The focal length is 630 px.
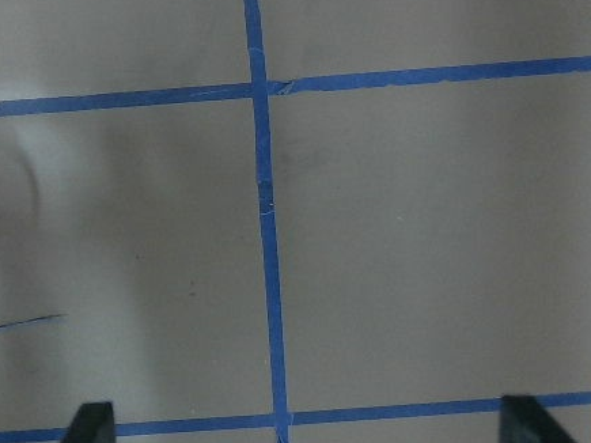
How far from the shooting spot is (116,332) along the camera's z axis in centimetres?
45.0

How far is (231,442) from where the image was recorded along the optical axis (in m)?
0.475

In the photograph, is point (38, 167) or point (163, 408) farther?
point (163, 408)

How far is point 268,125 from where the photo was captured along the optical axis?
0.422 meters

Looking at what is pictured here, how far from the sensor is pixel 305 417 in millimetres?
473

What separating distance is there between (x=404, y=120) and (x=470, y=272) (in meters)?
0.118

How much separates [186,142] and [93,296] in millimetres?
130

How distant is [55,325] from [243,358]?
0.449 feet

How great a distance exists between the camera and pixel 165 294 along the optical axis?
1.462 ft

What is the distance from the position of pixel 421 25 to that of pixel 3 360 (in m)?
0.374

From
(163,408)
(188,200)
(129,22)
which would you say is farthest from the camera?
(163,408)

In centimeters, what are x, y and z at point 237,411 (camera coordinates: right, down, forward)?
(-4.3, 13.9, 47.0)

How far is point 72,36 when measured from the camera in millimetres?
400

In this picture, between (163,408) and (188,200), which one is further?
(163,408)

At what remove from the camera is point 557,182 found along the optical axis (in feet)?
1.454

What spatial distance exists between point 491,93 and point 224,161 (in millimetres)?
184

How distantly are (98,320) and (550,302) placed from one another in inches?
12.66

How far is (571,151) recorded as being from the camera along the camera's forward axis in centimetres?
43.8

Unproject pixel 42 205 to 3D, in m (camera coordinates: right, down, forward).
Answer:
(-0.174, -0.011, 0.425)

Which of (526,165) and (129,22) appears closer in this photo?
(129,22)

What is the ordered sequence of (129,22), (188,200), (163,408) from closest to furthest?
(129,22) < (188,200) < (163,408)

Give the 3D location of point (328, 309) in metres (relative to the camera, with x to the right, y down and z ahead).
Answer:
(0.023, 0.062, 0.455)

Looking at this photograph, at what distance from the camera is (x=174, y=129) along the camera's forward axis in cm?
41.9
